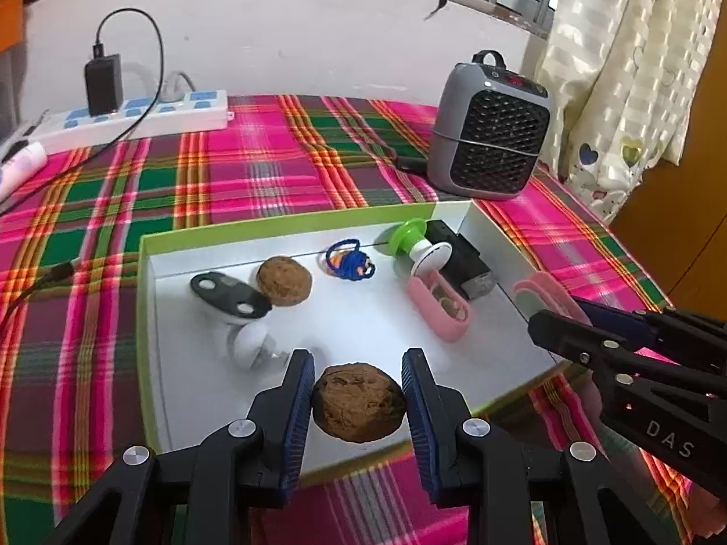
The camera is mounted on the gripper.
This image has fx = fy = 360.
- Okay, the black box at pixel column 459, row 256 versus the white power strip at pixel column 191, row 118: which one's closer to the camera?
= black box
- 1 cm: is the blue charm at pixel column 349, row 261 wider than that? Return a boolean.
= true
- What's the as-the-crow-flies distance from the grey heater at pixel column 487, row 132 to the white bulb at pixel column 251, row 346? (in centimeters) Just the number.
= 26.4
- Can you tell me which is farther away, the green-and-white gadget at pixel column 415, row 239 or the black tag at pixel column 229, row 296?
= green-and-white gadget
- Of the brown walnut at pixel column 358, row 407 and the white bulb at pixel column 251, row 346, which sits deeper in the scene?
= white bulb
